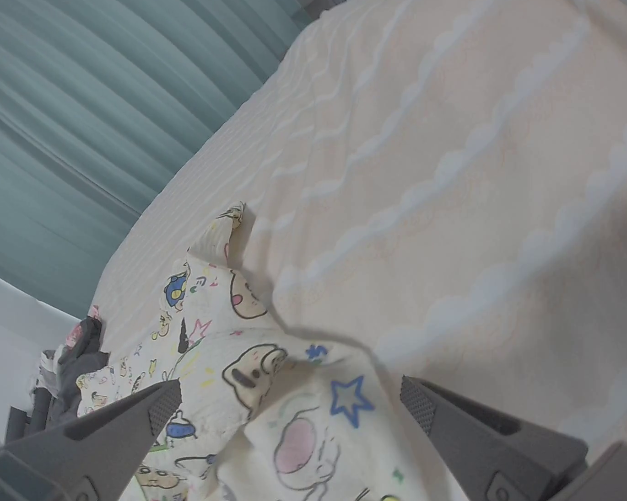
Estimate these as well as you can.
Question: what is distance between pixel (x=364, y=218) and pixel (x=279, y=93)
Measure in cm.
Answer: Around 49.4 cm.

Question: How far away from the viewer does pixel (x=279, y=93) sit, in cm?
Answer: The depth is 50.3 cm.

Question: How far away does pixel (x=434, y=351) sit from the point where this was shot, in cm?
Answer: 10.4 cm.

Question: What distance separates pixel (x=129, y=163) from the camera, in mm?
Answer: Its depth is about 1147 mm.

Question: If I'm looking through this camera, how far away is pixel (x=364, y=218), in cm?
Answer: About 17.1 cm from the camera.

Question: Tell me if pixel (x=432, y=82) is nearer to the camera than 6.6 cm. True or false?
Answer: false

